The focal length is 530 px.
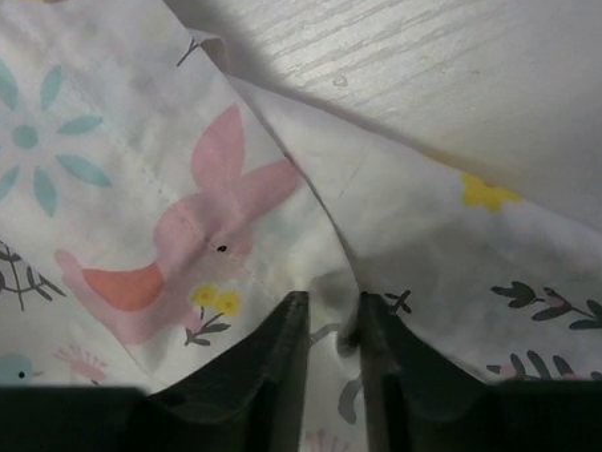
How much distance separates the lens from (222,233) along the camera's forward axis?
0.15 meters

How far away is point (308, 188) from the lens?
0.14 meters

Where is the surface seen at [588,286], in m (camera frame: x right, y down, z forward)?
(0.069, 0.015, 0.121)

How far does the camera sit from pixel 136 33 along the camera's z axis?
0.451 ft

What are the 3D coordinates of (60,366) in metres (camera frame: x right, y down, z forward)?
(-0.091, 0.053, 0.204)

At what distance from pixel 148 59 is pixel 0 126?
0.05 metres

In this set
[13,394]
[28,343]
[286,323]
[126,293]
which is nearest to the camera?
[13,394]

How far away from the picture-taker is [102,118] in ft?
0.48

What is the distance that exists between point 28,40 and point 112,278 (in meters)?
0.07

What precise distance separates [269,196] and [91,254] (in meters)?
0.06

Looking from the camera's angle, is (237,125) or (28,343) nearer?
(237,125)

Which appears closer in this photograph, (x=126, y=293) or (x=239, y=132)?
(x=239, y=132)

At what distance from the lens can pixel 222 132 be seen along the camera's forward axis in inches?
5.51

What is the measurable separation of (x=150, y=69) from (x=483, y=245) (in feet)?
0.32

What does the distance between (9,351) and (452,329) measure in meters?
0.17

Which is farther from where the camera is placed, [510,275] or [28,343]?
[28,343]

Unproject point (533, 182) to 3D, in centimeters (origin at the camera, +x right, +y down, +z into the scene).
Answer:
(5.6, -1.0, 12.2)

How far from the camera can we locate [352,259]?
5.63 inches

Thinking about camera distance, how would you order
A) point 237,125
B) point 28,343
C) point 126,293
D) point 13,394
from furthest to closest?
point 28,343, point 126,293, point 237,125, point 13,394

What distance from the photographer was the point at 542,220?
0.12 m

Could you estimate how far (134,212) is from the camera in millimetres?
152

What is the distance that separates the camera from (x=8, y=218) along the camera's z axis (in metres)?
0.16

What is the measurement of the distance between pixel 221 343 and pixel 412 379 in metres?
0.09
